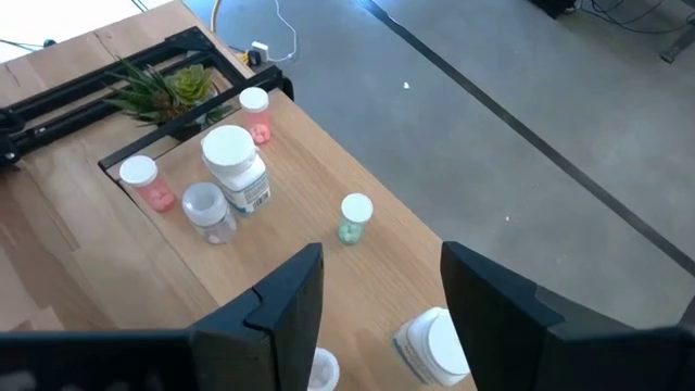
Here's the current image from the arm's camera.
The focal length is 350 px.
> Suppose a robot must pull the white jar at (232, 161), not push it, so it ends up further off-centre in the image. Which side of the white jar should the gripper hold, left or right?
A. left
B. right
A
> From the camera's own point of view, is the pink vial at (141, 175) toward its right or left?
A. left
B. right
A
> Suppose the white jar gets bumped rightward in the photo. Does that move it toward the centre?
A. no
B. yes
B
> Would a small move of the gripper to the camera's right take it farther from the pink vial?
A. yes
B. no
A
